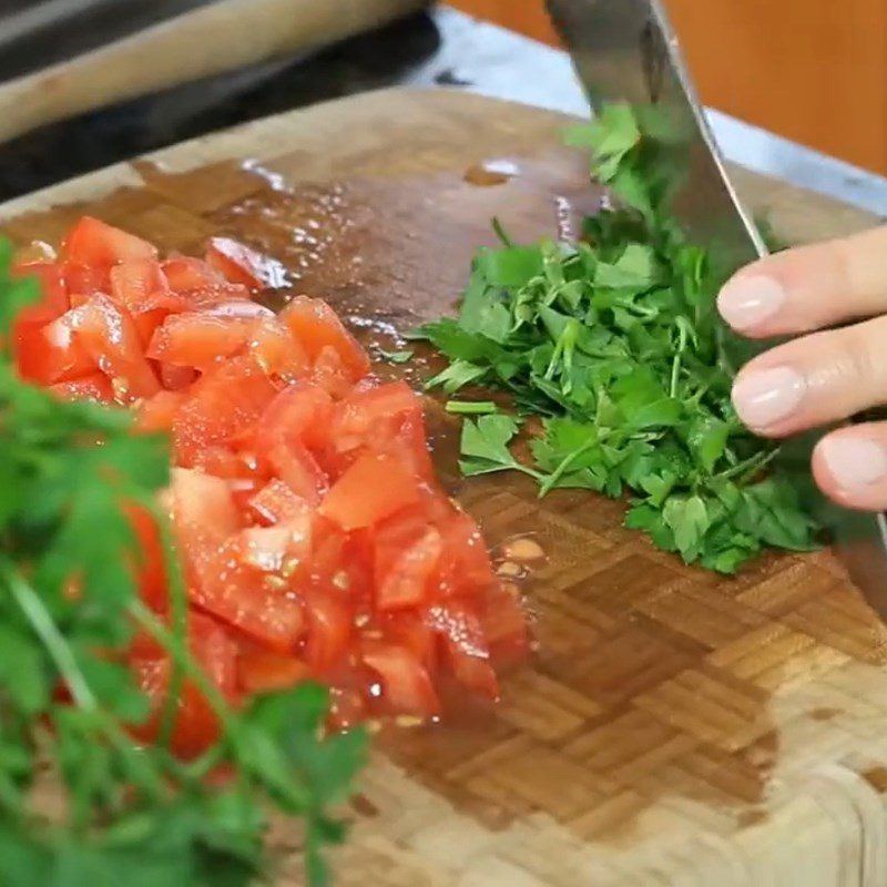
Q1. please estimate depth for the pile of chopped tomato at (276, 483)
A1. Approx. 45.9cm.

Q2. How far is the point at (152, 365) from where the picture was taken?
A2. Approx. 50.3cm.

Q3. Depth check: which is nearer the camera, the point at (620, 416) or the point at (223, 36)?
A3. The point at (620, 416).

Q4. From where this photo was taken, how far away is the point at (73, 153)?
A4. Approx. 64.6cm.

